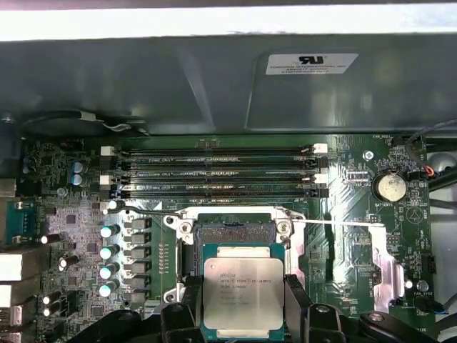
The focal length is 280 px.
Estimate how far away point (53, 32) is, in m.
0.063
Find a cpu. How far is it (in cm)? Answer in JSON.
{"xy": [243, 294], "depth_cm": 14.9}
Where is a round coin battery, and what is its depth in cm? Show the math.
Position in the image: (390, 187)
Edge pixels: (389, 170), (389, 201)
Span in pixels = 201 - 170 = 31 px
Real span ~ 2.2 cm
Distance from the camera = focal length * real span / span in pixels = 280 * 2.2 / 31 = 19.9 cm
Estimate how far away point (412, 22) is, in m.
0.061
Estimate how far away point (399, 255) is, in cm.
20.3
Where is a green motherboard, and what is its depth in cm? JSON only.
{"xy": [350, 250], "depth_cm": 20.4}
